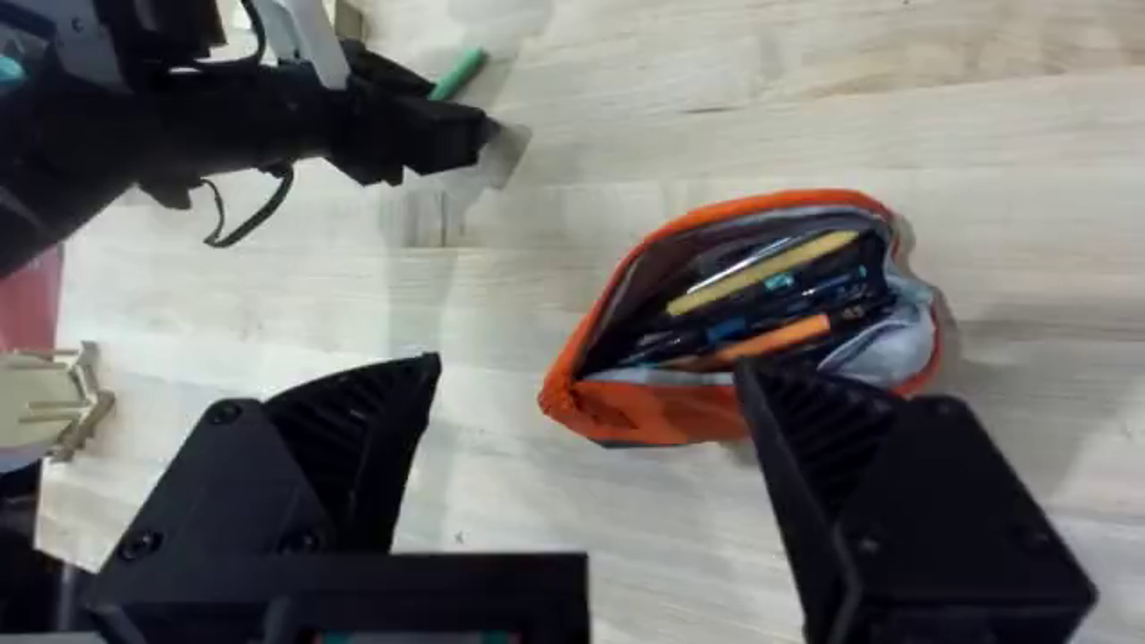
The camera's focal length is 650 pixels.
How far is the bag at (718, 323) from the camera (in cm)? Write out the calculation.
Physical span: about 19.0 cm
Endpoints: (552, 367), (903, 275)
Span in the image = sqrt((903 - 552)^2 + (367 - 275)^2) = 363 px
Depth = focal length * physical span / span in the image = 650 * 19.0 / 363 = 34.0 cm
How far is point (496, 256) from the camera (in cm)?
49.7
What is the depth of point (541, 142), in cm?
48.5
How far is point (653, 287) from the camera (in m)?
0.379
